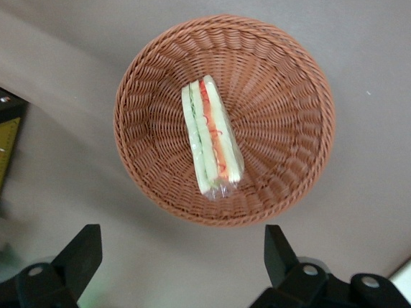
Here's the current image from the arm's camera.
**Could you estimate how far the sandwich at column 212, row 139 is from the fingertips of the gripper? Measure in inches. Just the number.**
7.0

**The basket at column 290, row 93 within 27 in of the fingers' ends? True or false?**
True.

